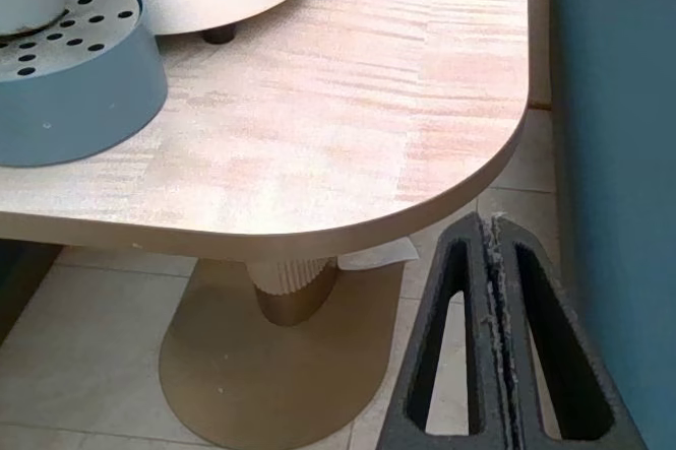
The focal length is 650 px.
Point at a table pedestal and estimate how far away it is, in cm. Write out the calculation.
Position in the image: (275, 347)
Opposite edges: (161, 356), (388, 356)
Size in the image = 388 - 161 = 227 px
Physical size ≈ 38.2 cm
Distance = focal length · physical size / size in the image = 650 · 38.2 / 227 = 109.4 cm
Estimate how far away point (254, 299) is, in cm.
117.1
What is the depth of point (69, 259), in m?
1.232
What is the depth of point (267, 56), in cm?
41.1
